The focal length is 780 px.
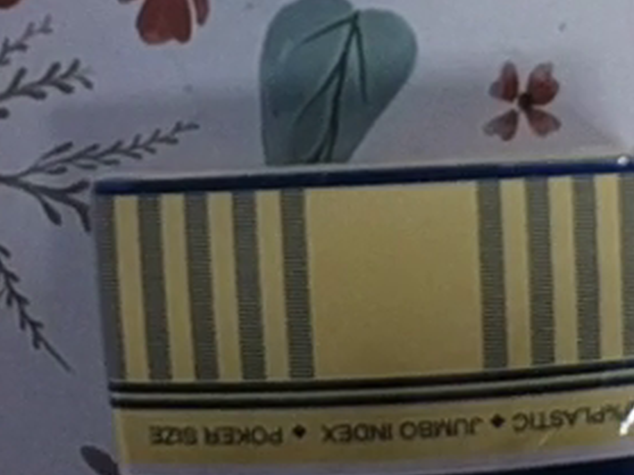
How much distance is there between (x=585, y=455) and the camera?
79 millimetres

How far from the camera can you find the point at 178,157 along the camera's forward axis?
10.1 cm

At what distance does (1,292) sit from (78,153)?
23 millimetres

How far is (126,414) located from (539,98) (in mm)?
64

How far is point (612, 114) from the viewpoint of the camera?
0.096m

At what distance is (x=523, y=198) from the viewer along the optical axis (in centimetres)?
7.7

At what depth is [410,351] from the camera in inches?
3.12

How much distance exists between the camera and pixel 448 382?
7.9 centimetres

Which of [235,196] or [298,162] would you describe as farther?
[298,162]

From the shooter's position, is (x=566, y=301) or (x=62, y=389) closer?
(x=566, y=301)

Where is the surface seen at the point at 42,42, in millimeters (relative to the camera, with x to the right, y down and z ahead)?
(-39, -26, 101)

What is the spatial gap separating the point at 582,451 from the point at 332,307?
31mm

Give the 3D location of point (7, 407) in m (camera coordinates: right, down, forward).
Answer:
(-0.045, 0.025, 0.106)

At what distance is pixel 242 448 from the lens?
8.1 cm

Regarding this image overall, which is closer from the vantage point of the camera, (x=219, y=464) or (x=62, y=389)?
(x=219, y=464)

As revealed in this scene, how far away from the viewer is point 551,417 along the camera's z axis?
0.258 ft

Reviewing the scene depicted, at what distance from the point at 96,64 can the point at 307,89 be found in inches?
1.16

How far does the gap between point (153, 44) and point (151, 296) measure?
0.037m

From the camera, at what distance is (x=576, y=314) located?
7.8 cm

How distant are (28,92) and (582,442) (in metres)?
0.084

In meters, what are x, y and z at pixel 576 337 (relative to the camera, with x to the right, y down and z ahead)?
(0.027, 0.011, 0.078)
